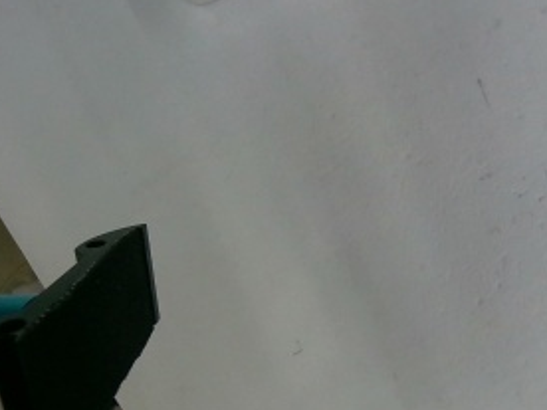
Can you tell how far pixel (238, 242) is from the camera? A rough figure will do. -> ~21 cm
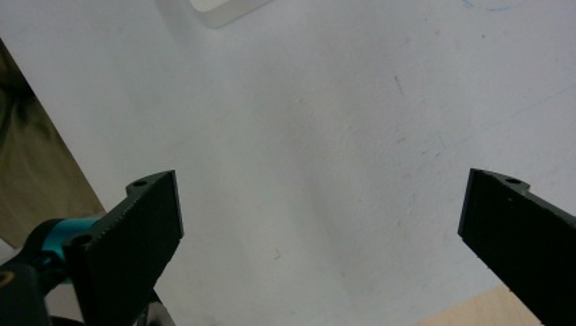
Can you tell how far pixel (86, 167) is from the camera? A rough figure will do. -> ~22 cm
